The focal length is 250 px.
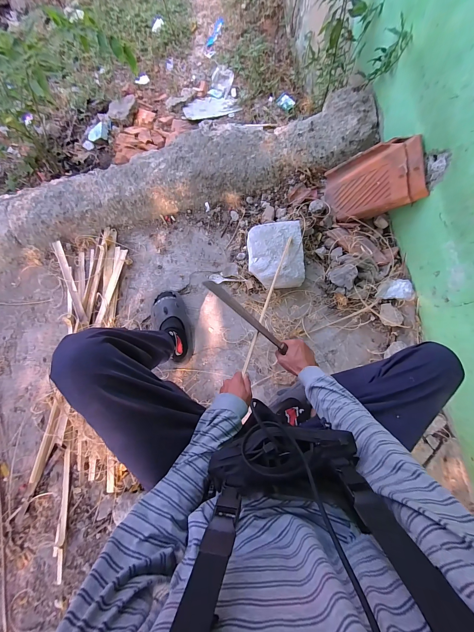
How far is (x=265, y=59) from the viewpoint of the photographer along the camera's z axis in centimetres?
160.5

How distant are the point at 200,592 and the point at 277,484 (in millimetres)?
237

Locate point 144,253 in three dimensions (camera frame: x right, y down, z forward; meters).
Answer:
(-0.382, -0.257, 1.018)

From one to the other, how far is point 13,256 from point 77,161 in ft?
3.190

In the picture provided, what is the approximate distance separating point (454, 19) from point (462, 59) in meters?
0.103

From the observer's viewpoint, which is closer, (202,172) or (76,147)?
(202,172)

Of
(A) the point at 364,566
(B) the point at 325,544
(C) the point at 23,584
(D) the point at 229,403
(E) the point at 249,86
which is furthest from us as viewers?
(E) the point at 249,86

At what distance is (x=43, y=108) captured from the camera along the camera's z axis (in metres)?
1.706

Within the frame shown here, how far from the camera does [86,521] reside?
84.5 cm

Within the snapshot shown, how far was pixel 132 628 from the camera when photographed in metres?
0.273

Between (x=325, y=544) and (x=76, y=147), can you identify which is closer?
(x=325, y=544)

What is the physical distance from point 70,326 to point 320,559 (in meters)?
1.045

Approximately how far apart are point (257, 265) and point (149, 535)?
75.7 centimetres

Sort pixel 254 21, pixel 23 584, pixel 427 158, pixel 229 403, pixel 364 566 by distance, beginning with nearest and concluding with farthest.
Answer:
1. pixel 364 566
2. pixel 229 403
3. pixel 427 158
4. pixel 23 584
5. pixel 254 21

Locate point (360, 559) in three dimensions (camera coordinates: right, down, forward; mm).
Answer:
(154, 305, 309)

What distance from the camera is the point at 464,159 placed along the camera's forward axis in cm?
63.4

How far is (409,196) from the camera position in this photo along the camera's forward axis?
77.1cm

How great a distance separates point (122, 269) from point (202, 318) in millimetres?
377

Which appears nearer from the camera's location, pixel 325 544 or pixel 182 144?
pixel 325 544

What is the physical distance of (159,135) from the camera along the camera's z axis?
5.074ft

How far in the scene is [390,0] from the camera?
787 millimetres

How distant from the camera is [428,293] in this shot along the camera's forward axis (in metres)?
0.816

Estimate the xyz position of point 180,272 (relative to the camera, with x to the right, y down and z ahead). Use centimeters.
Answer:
(-23.1, -17.9, 100.3)
